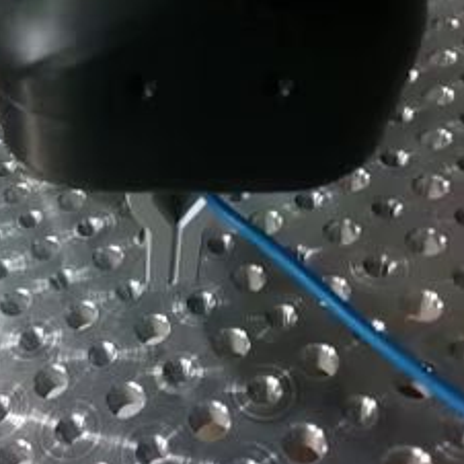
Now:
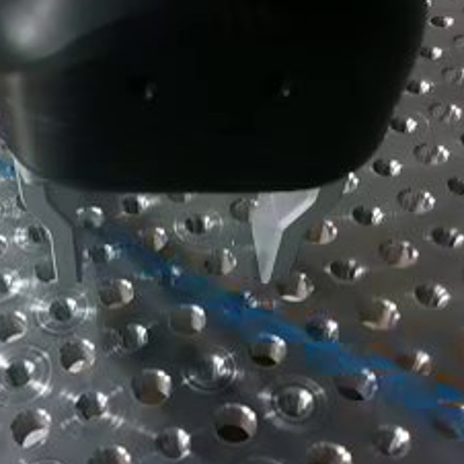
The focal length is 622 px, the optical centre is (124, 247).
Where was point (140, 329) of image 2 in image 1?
[363, 399]
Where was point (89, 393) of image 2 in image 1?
out of view
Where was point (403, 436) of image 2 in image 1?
out of view
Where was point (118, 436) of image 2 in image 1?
out of view
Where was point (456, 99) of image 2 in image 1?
out of view
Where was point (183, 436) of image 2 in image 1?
out of view
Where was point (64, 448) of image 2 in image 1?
out of view
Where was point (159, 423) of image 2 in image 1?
out of view
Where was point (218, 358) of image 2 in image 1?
out of view
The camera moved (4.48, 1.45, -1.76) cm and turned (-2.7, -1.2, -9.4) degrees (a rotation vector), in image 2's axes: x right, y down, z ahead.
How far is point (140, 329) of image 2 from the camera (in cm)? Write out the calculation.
Same point in image 1: (363, 399)
Lens distortion: small
Without the rotation = (363, 399) rotated by (2.7, 1.2, 9.4) degrees = (349, 407)
Parallax in x = 349 − 140 = 209 px
Pixels from centre = 349 − 124 = 225 px
Depth = (focal length × move right − pixels from centre × move ahead) / parallax = (622 × 4.48 − 225 × (-1.76)) / 209 = (2786.56 − (-396)) / 209 = 3182.56 / 209 = 15.2 cm
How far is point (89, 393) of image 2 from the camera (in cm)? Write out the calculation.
Same point in image 1: out of view, so can't triangulate
Estimated depth ≈ 14.4 cm
